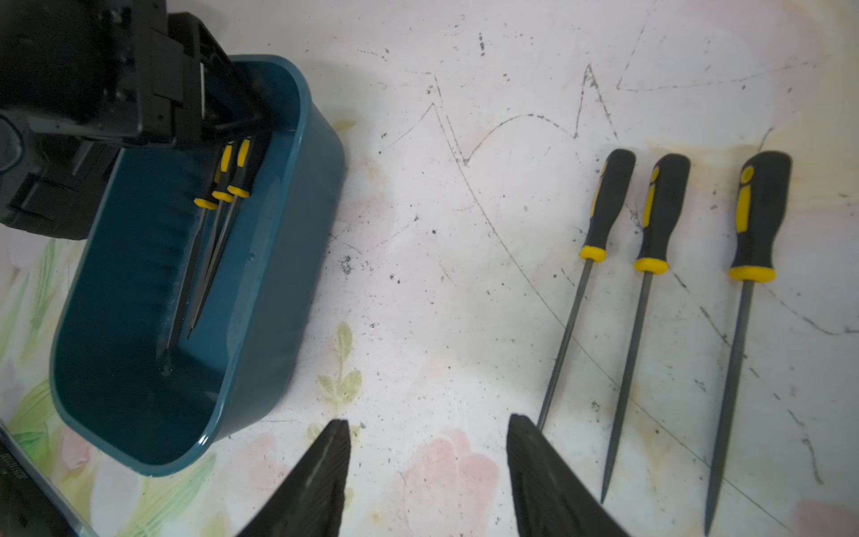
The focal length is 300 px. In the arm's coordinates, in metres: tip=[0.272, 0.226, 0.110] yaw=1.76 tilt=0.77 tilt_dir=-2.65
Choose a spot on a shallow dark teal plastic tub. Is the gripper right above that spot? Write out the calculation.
Shallow dark teal plastic tub: at (150, 403)
Going straight down, the gripper lands at: (469, 393)
Gap right in the image ≈ -0.229 m
Gap up in the image ≈ -0.013 m
Image right, in the arm's axes = (cos(yaw), sin(yaw)) = (cos(1.76), sin(1.76)) = (-0.188, 0.982)
Image up, in the arm's axes = (-sin(yaw), cos(yaw)) = (-0.982, -0.188)
Move = gap right * image right + gap up * image up = -0.229 * (-0.188, 0.982) + (-0.013) * (-0.982, -0.188) = (0.056, -0.222) m
Goal = tip + move = (0.272, 0.226) + (0.056, -0.222) = (0.328, 0.004) m
Length of the move = sqrt(0.056^2 + (-0.222)^2) = 0.229 m
Lined up (within 0.02 m)? 0.229 >= 0.02, so no
